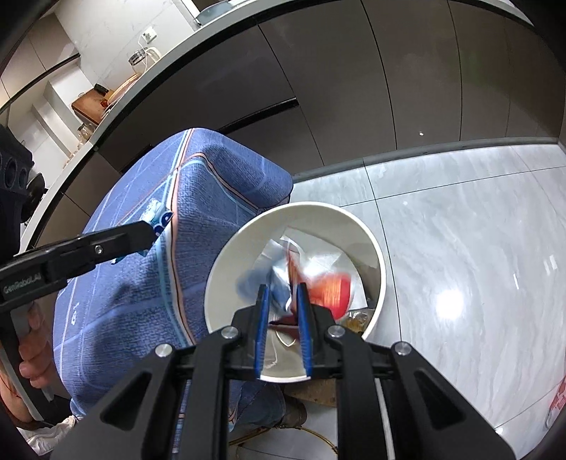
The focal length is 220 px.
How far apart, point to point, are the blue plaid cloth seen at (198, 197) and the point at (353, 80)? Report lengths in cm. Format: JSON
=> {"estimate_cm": 68.4}
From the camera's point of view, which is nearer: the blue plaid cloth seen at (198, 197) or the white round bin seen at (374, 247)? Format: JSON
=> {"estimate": "white round bin"}
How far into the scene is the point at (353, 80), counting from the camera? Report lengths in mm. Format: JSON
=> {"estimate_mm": 570}
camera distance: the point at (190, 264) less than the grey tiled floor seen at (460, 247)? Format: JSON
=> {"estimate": true}
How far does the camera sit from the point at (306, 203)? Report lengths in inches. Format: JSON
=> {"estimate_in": 9.7}
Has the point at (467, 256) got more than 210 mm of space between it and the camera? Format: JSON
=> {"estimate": true}
